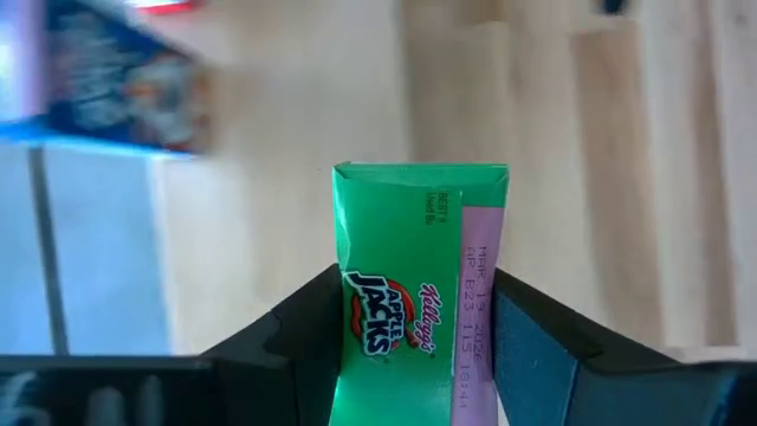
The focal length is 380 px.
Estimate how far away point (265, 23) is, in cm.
27.0
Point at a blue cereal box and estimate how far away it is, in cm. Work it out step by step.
Position in the image: (127, 84)
Edge pixels: (123, 144), (131, 24)
Apparent size = √((131 - 123)² + (144 - 24)²) = 120 px
Physical size ≈ 6.5 cm
Depth = focal length × physical size / apparent size = 380 × 6.5 / 120 = 20.6 cm
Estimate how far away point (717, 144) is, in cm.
25.0
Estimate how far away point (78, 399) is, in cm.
3.5
